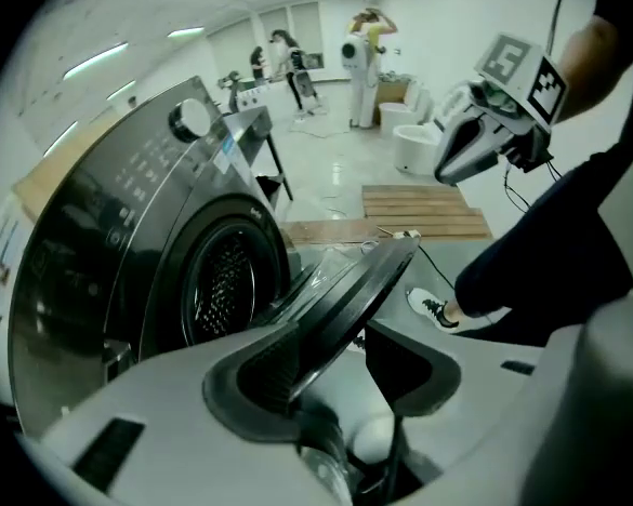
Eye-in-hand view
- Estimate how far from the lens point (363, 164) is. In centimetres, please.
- 160 cm or so.
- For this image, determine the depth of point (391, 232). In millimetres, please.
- I'd say 977 mm.
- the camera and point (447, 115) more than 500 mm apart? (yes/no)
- yes
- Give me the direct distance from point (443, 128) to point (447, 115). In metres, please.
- It's about 0.16 m.
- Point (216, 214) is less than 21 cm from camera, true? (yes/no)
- no
